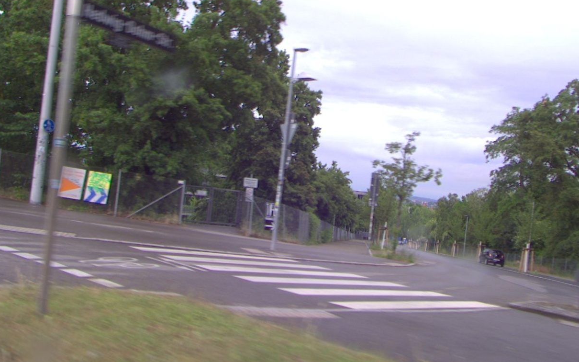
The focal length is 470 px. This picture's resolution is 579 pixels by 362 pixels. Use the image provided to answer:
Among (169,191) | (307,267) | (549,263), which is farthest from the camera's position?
(549,263)

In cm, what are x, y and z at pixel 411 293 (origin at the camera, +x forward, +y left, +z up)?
(993, -260, -232)

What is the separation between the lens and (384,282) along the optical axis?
11.2m

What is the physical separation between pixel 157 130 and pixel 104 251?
7821 mm

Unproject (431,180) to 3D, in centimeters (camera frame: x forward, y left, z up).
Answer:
(2168, -662, 3)

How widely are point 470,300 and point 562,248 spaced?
3404 cm

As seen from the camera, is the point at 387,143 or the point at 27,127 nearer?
the point at 27,127

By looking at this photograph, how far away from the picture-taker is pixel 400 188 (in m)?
21.3

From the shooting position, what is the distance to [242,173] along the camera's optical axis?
1207 inches

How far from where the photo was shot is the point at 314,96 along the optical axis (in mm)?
36364

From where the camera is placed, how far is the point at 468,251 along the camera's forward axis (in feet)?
240

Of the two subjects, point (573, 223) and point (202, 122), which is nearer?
point (202, 122)

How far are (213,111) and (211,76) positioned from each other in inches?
48.0

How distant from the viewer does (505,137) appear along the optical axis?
55282mm

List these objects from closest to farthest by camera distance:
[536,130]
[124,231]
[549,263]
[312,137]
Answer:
[124,231] → [312,137] → [536,130] → [549,263]

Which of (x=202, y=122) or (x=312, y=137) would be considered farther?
(x=312, y=137)

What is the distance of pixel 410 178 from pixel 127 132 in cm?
1197

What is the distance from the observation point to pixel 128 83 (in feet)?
52.6

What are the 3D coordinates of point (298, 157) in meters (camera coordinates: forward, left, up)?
(31.66, -0.61, 1.53)

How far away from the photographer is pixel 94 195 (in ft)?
53.5

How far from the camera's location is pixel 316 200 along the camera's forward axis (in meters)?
31.7

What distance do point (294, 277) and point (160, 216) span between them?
8602mm

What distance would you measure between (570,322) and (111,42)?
9.18 m
